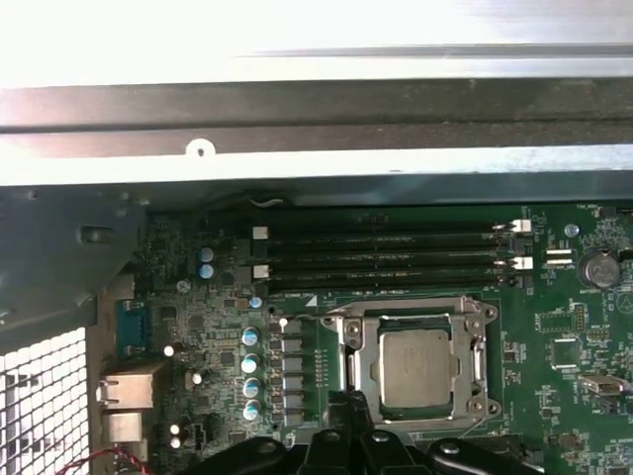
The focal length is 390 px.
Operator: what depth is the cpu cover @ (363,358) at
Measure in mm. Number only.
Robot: 216
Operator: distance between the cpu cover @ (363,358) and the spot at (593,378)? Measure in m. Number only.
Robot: 0.137
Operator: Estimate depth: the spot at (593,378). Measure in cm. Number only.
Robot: 22.5
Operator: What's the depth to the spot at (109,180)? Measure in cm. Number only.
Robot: 7.5
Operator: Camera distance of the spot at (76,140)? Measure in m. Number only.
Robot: 0.074
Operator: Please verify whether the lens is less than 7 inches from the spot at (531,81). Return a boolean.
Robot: True
